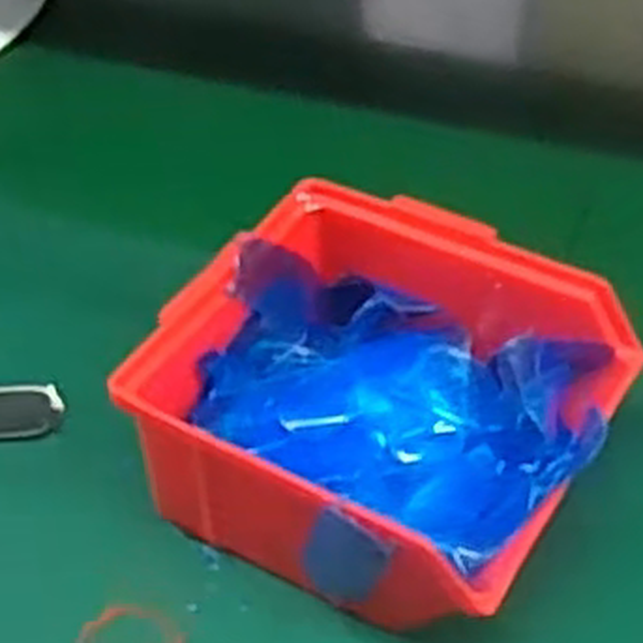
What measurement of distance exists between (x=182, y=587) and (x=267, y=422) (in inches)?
2.41

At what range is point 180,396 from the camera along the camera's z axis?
394 mm

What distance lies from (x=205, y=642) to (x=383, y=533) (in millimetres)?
79

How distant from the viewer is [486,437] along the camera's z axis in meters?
0.400

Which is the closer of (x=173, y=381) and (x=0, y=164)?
(x=173, y=381)

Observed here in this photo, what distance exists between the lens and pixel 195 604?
15.00 inches

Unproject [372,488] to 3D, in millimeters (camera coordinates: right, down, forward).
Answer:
(17, 54, 392)

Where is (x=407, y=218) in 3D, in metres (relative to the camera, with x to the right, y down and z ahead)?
(0.030, -0.035, 0.419)

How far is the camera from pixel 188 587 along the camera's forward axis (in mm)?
386

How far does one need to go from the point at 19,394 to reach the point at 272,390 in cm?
10.6

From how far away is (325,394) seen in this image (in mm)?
411

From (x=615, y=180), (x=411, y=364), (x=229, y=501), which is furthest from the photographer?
(x=615, y=180)

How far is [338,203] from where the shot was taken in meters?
0.433

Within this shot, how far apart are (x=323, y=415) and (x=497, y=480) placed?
0.062 m

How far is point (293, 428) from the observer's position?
0.401 m

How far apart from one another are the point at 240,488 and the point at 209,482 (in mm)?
16

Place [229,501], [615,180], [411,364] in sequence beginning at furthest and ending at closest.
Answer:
[615,180], [411,364], [229,501]

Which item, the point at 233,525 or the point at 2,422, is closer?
the point at 233,525

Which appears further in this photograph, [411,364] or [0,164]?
[0,164]

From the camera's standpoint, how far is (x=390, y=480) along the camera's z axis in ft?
1.291

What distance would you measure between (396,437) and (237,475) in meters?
0.064

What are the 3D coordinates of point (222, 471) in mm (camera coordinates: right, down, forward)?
(-30, 46, 365)

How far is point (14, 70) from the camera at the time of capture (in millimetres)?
627
